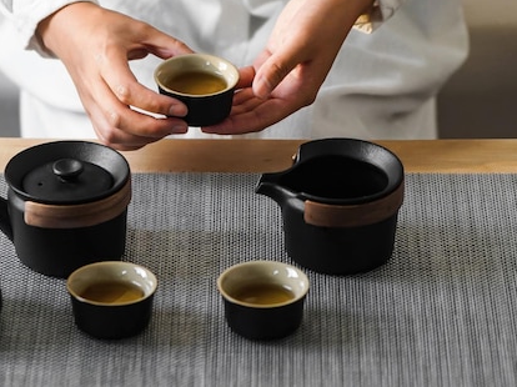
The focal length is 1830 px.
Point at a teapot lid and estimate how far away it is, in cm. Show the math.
Location: (66, 172)
Opposite edges: (5, 175), (129, 170)
Size in the image = √((129 - 5)² + (175 - 170)²) = 124 px
Real size ≈ 9.3 cm
Distance = focal length × real size / size in the image = 1830 × 9.3 / 124 = 137.2 cm
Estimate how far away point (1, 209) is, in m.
1.393
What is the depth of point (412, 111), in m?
1.831
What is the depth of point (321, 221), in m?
1.349
